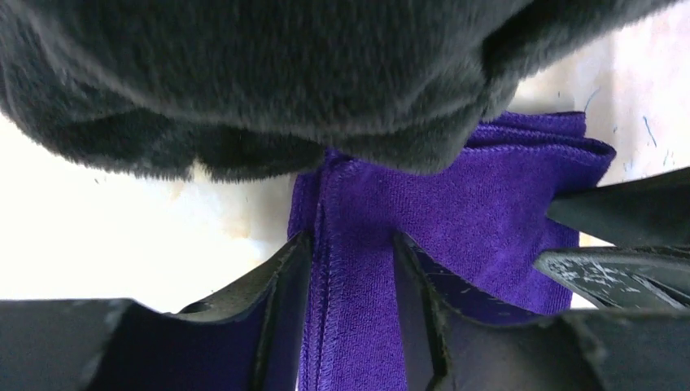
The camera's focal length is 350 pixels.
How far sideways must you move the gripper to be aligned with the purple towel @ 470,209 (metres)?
right: 0.056 m
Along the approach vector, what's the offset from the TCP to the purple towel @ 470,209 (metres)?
approx. 0.019 m
